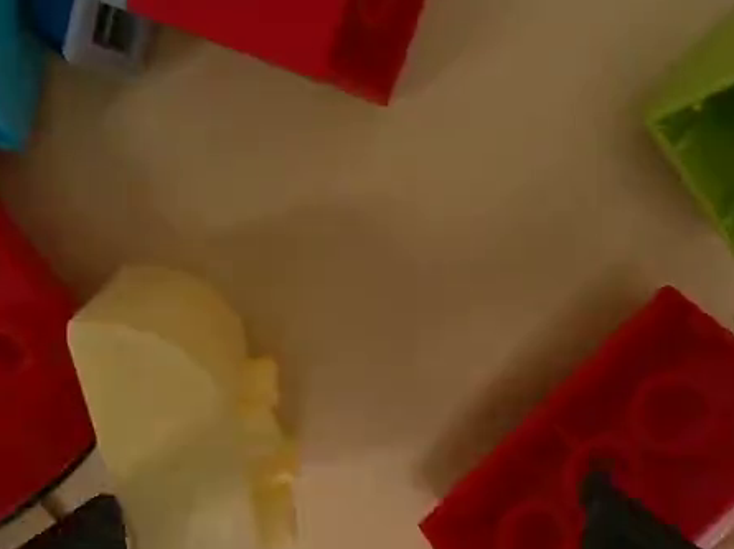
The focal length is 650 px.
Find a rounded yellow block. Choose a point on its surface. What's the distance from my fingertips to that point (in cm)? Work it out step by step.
Where the fingertips would meet: at (355, 526), depth ≈ 9.5 cm
Rounded yellow block: at (169, 427), depth ≈ 9.3 cm
Forward = object depth - fingertip depth = 9.3 - 9.5 = -0.2 cm
Right of the fingertips ≈ -2.7 cm
Down from the fingertips ≈ -1.5 cm
Straight-line distance = √(forward² + right² + down²) = √((-0.2)² + (-2.7)² + (-1.5)²) = 3.1 cm
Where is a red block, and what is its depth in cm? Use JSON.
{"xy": [644, 460], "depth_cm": 10.6}
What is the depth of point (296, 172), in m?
0.113
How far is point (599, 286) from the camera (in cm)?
12.3
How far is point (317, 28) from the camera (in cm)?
7.9
